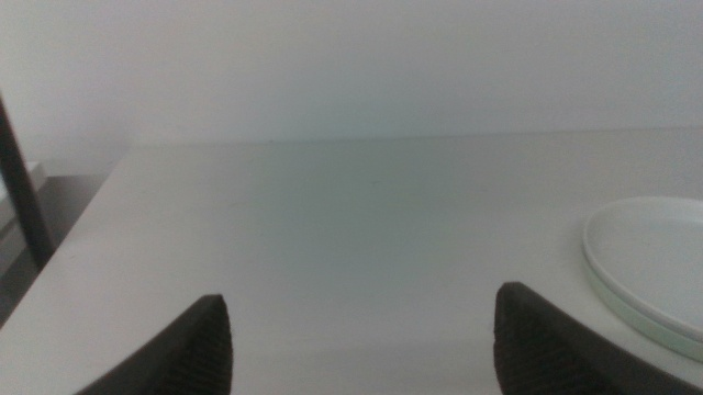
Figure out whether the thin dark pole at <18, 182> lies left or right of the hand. left
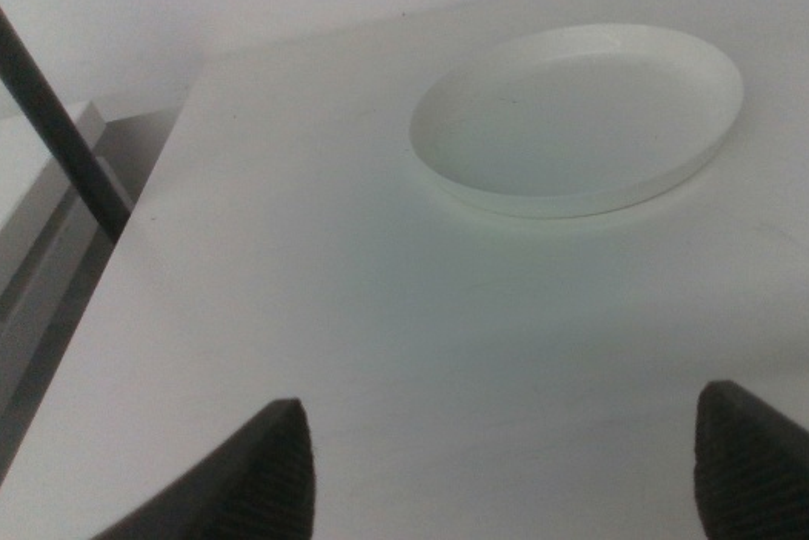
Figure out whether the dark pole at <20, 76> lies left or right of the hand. left
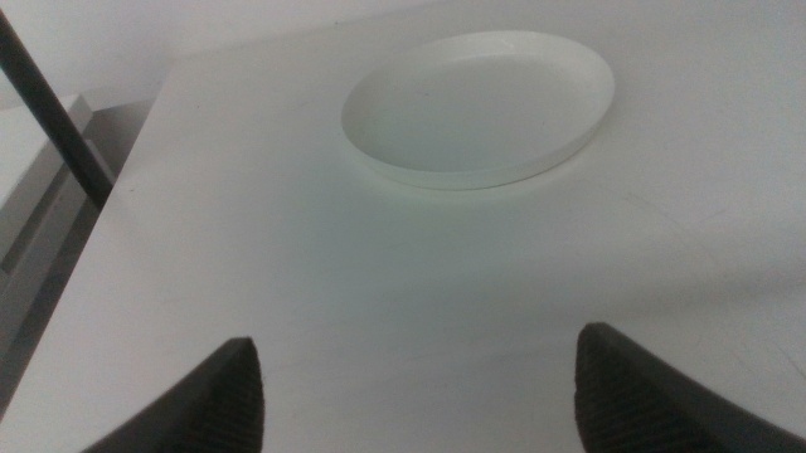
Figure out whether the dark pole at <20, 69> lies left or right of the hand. left
